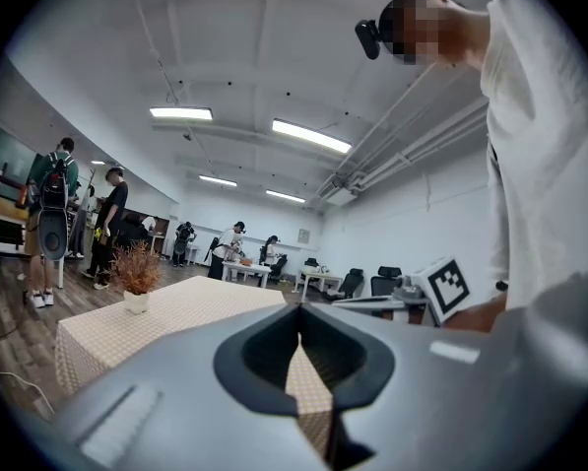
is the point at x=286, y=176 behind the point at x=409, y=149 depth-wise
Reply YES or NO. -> YES
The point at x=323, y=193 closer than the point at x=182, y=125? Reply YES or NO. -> NO
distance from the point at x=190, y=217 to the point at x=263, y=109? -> 14.6 feet
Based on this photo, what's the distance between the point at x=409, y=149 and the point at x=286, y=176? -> 11.0 feet
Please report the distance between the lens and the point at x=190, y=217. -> 15.7 feet
